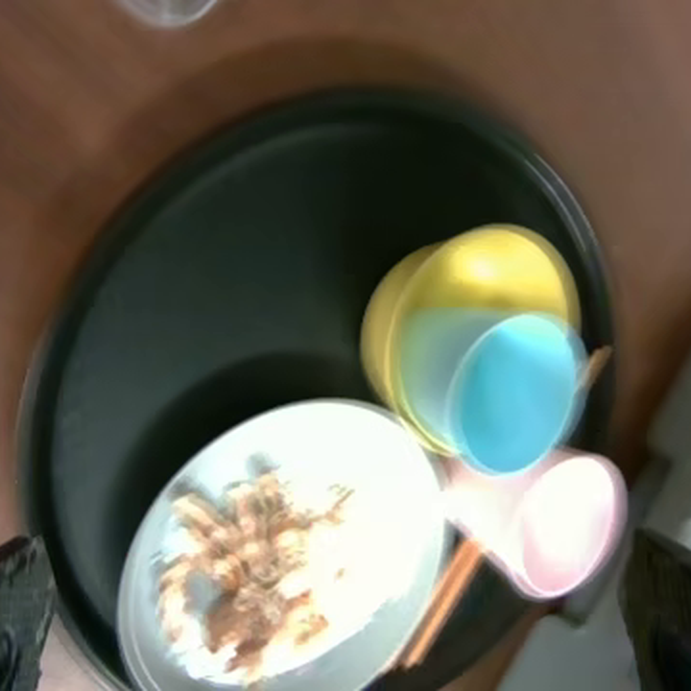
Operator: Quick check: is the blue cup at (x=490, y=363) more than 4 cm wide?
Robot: yes
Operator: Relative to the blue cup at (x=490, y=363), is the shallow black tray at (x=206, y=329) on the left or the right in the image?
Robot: left
